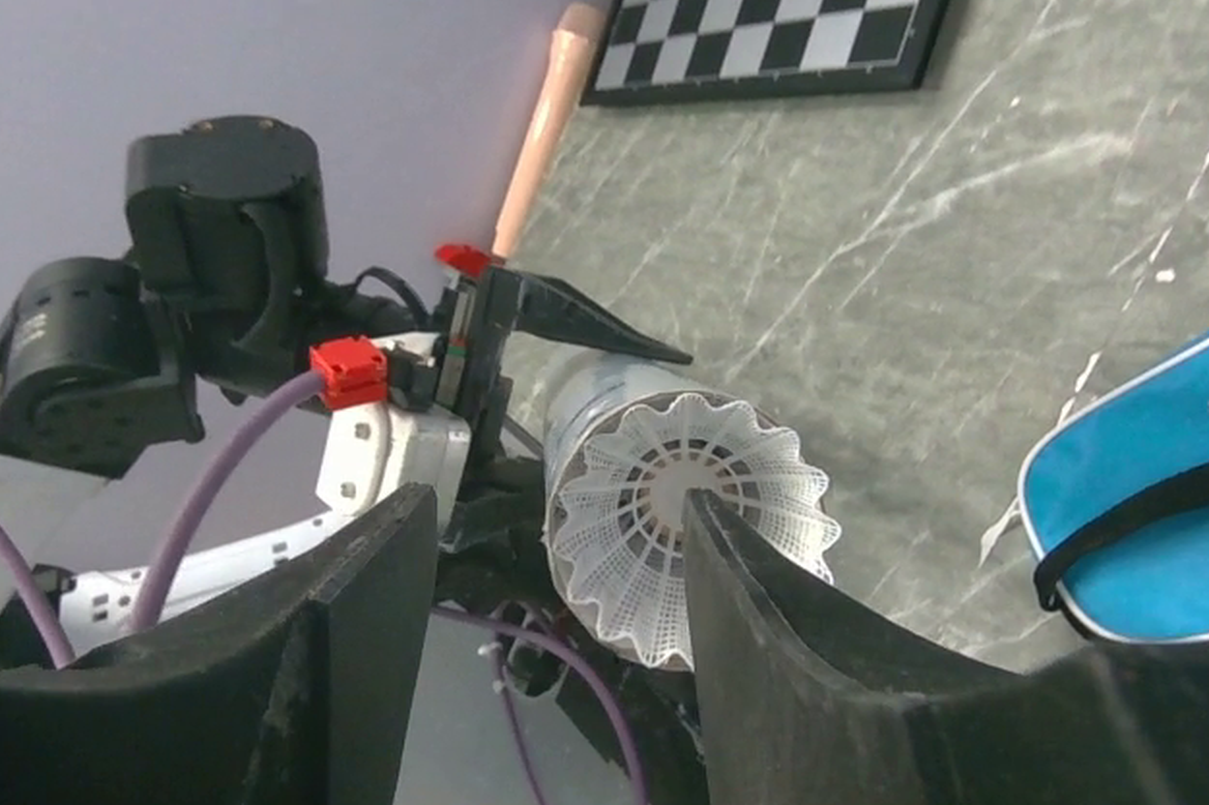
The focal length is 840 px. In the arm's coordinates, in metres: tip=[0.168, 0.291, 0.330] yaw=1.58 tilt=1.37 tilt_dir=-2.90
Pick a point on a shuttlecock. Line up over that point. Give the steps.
Shuttlecock: at (618, 517)
Spot straight below the gripper: (1153, 636)
Offset right in the image ≈ -0.028 m
Offset up in the image ≈ 0.009 m
Image right, in the arm's axes = (cos(yaw), sin(yaw)) = (cos(1.58), sin(1.58)) = (-0.009, 1.000)
Image up, in the arm's axes = (-sin(yaw), cos(yaw)) = (-1.000, -0.009)
Move = offset right * image right + offset up * image up = -0.028 * (-0.009, 1.000) + 0.009 * (-1.000, -0.009) = (-0.009, -0.028) m
Goal = tip + move = (0.168, 0.291) + (-0.009, -0.028) = (0.159, 0.263) m
Distance to move = sqrt((-0.009)^2 + (-0.028)^2) = 0.029 m
Lined up to begin with (within 0.02 m)? 0.029 >= 0.02, so no
